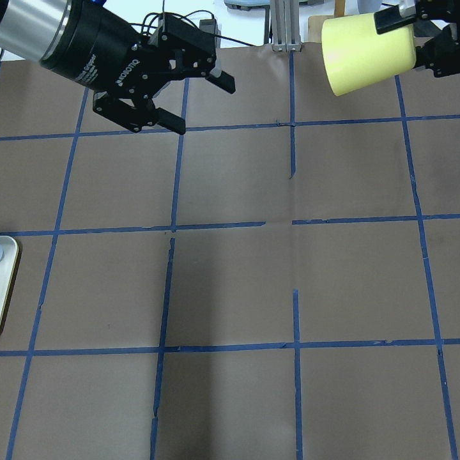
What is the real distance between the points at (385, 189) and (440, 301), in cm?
24.5
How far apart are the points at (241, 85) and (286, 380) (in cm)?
65.9
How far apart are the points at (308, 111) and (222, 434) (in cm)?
67.0
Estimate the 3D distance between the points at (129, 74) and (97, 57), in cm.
5.1
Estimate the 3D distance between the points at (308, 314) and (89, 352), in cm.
39.9
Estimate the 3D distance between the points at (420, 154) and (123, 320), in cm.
67.7
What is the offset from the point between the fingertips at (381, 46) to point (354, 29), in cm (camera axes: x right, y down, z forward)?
-2.9, -1.0, -1.5
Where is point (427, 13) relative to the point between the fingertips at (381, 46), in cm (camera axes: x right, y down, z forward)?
3.1, -0.9, -5.2
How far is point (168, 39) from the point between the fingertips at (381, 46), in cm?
21.1
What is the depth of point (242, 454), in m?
0.72
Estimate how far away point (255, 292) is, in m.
0.83
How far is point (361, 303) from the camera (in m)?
0.81
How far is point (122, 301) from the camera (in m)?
0.83
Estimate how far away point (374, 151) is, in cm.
94.3
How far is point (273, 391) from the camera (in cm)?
75.5
